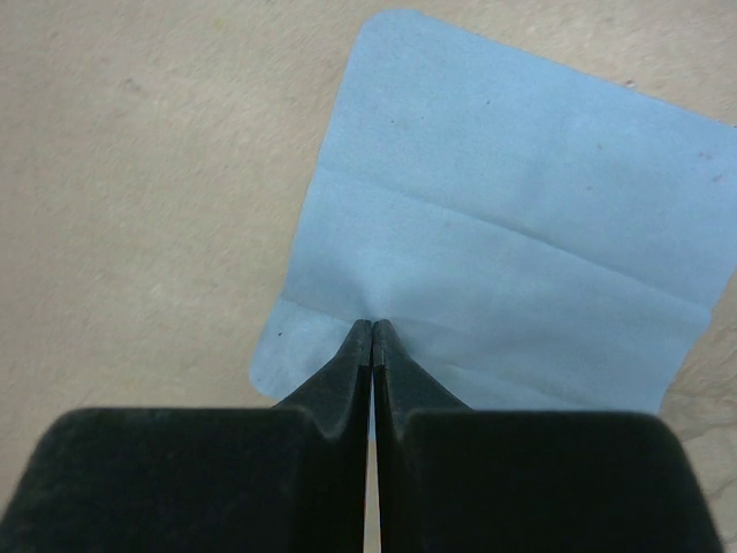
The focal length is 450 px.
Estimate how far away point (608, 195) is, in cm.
13.9
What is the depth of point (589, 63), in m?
0.131
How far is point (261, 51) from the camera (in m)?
0.135
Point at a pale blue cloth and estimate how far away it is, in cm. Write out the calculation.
Pixel: (508, 204)
Edges: (309, 193), (708, 322)
Size in pixels = √((708 − 309)² + (322 − 193)²) = 419 px
True size ≈ 13.6 cm
Depth = focal length × true size ÷ size in pixels = 450 × 13.6 ÷ 419 = 14.6 cm
